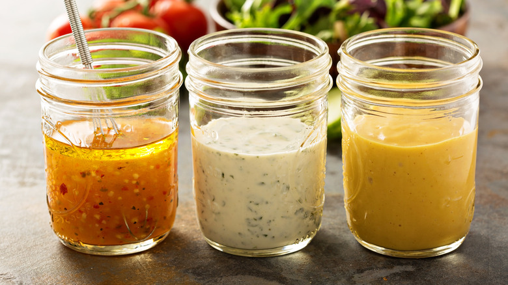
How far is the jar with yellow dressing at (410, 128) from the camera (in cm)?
88.2
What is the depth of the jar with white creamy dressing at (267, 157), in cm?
88.8
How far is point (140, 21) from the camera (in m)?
1.209
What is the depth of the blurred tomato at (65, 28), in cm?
120.3
